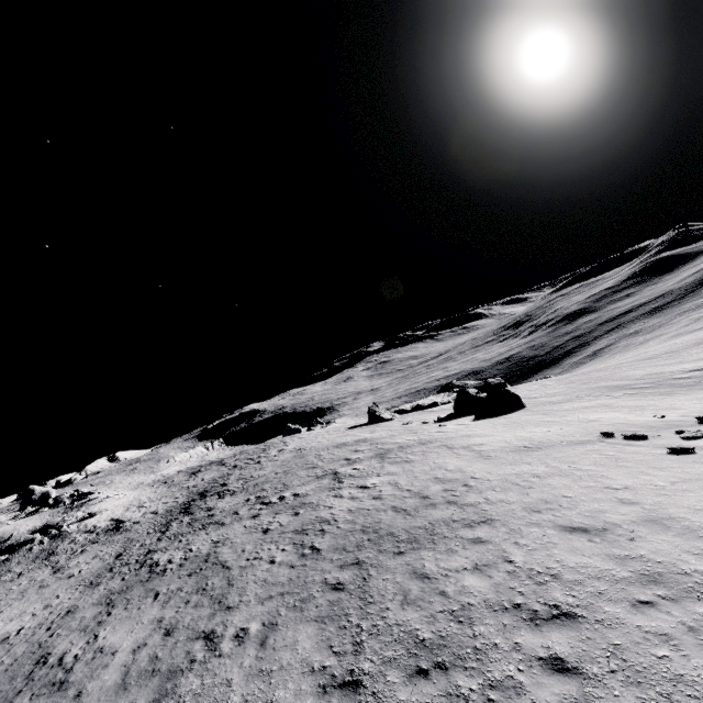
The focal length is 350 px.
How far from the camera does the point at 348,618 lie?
27.5ft

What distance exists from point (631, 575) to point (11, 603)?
31.1 meters

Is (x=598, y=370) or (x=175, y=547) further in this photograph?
(x=598, y=370)

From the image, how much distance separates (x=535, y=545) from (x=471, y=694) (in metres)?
4.11

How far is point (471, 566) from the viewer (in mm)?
8742

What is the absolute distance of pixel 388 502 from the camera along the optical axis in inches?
570

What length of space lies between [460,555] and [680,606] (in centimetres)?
444

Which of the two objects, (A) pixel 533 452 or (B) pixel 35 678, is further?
(A) pixel 533 452

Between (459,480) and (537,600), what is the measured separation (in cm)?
736

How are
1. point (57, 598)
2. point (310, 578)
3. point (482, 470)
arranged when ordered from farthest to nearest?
point (57, 598), point (482, 470), point (310, 578)

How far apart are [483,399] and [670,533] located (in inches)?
1088

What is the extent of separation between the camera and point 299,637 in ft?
27.3

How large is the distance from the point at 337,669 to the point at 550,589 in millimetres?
4592

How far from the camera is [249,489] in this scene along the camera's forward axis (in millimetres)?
25859

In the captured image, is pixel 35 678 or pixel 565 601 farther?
pixel 35 678

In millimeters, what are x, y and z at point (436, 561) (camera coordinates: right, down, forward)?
(2278, 5629, 9406)

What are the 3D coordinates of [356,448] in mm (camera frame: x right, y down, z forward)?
(375, 7372, 26656)

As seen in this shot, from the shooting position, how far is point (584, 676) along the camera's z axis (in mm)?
5309

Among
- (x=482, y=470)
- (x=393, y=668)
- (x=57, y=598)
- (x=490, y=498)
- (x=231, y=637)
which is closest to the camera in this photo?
(x=393, y=668)

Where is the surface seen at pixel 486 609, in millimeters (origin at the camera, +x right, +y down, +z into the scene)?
(2772, 5307, 7242)

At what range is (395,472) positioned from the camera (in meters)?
18.0

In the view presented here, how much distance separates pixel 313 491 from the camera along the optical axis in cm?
1939

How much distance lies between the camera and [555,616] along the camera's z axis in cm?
650
